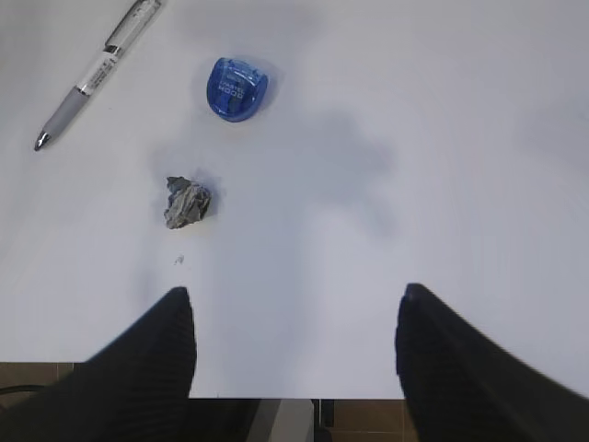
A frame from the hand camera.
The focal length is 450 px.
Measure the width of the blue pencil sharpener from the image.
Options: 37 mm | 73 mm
37 mm
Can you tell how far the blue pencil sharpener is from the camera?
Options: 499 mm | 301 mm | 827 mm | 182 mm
301 mm
